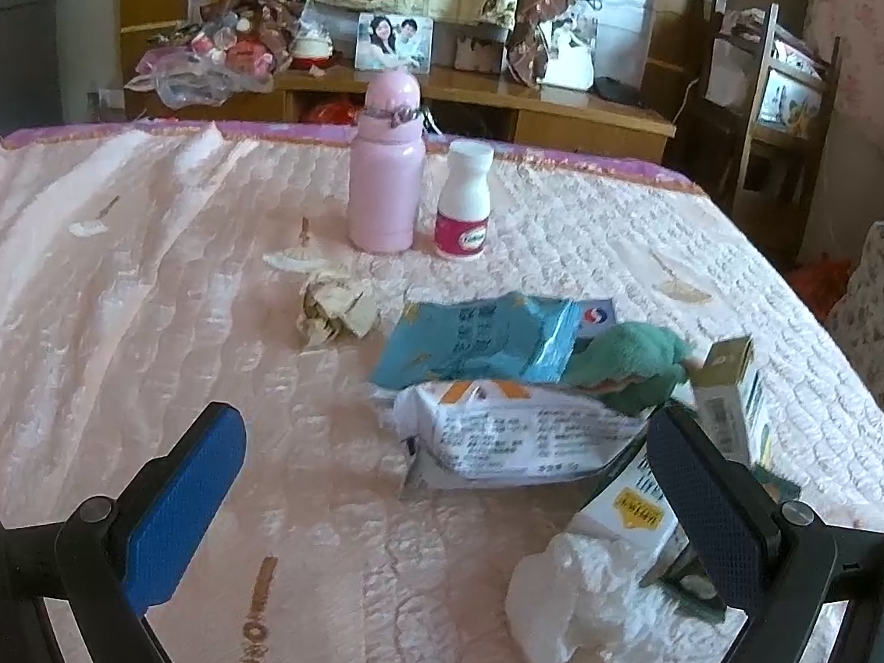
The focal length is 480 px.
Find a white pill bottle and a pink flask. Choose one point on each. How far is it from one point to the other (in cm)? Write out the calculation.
White pill bottle: at (465, 203), depth: about 42.4 cm
Pink flask: at (385, 168), depth: about 40.3 cm
Offset in the image plane: about 7.5 cm
Depth offset = 42.4 - 40.3 = 2.1 cm
Straight-line distance = sqrt(offset in the image plane^2 + depth offset^2) = sqrt(7.5^2 + 2.1^2) = 7.8 cm
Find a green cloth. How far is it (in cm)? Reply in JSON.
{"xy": [633, 363], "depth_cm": 25.9}
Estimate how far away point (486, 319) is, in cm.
30.0
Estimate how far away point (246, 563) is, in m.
0.20
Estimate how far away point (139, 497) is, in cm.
6.5
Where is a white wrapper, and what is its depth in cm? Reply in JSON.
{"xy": [516, 433], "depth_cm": 21.6}
